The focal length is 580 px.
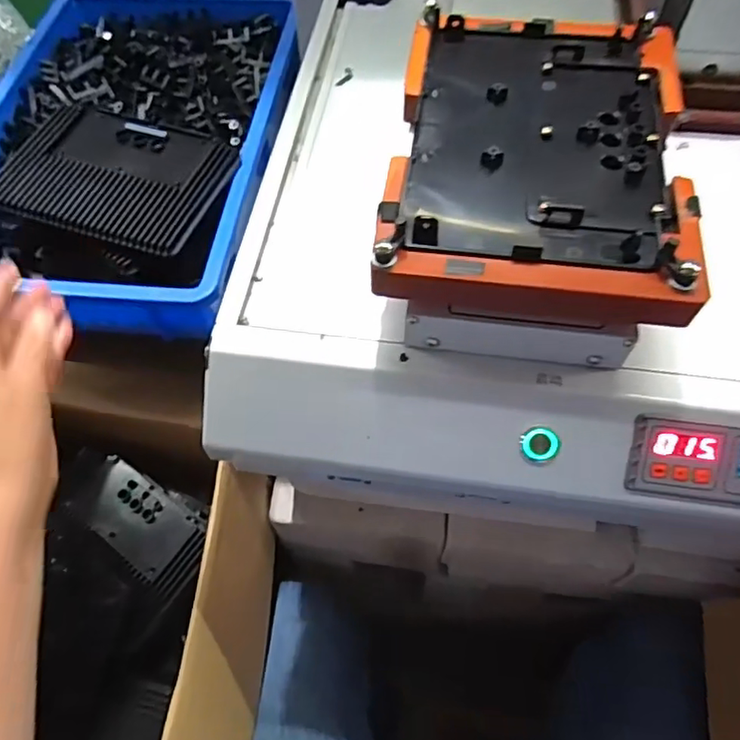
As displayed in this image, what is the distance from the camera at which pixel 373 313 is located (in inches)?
14.04

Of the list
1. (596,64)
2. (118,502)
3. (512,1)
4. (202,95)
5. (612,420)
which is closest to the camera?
(612,420)

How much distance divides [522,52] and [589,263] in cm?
16.6

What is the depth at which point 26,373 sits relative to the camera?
36.4cm

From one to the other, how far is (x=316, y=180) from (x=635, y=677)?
1.895ft

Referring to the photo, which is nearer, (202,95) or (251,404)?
(251,404)

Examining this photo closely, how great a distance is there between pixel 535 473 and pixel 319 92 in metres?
0.329

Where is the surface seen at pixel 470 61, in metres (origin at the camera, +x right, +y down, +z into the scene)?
(0.061, -0.189, 0.369)

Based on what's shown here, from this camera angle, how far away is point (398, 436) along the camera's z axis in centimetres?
34.0

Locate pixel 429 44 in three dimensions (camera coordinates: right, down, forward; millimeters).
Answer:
(37, -205, 378)

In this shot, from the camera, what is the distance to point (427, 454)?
0.341 metres

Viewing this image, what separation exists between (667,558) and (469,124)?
551 mm

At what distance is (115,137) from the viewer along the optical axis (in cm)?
52.9

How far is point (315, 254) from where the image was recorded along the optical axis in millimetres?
391

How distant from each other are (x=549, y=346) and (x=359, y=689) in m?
0.510

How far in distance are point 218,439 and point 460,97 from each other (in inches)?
9.82

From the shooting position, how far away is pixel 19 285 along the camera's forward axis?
417 mm

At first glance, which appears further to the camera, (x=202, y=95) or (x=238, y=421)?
(x=202, y=95)

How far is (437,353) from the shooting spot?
1.098 ft

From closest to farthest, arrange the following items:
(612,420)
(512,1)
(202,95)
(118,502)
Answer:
1. (612,420)
2. (512,1)
3. (118,502)
4. (202,95)

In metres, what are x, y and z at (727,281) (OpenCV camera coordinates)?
(0.242, -0.059, 0.405)

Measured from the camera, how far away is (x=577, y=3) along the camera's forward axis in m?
0.456

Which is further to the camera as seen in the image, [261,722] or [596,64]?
[261,722]
